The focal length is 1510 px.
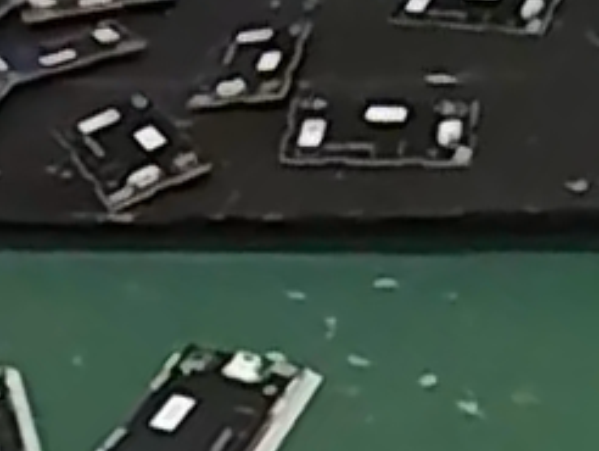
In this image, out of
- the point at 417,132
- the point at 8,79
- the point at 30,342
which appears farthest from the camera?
the point at 8,79

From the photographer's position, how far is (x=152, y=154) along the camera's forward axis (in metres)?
0.745

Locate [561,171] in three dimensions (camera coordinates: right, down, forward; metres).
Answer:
(0.122, -0.025, 0.708)

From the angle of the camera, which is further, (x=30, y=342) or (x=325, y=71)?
(x=325, y=71)

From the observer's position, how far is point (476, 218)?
0.699 metres

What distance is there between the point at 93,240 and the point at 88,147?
6.5 cm

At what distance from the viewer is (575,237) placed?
67.7 centimetres

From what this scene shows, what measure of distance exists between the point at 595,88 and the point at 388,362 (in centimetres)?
20.9

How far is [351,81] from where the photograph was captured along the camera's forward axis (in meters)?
0.775

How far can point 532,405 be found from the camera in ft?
1.993

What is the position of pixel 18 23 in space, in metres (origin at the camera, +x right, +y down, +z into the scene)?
(-0.163, -0.117, 0.877)

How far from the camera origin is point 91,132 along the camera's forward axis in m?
0.766

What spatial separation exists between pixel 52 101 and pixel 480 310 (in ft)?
0.888

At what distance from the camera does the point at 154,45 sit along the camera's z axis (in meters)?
0.844

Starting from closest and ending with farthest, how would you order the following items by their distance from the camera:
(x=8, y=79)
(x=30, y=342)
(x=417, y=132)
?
(x=30, y=342) → (x=417, y=132) → (x=8, y=79)

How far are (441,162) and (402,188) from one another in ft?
0.077

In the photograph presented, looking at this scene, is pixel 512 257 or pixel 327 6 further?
pixel 327 6

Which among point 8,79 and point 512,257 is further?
point 8,79

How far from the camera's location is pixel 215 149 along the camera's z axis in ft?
2.457

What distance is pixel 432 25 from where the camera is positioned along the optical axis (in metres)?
0.834

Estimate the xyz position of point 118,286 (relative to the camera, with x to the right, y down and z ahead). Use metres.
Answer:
(-0.082, 0.028, 0.682)

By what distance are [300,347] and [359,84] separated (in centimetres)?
18.4

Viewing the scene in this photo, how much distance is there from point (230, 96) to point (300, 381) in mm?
216
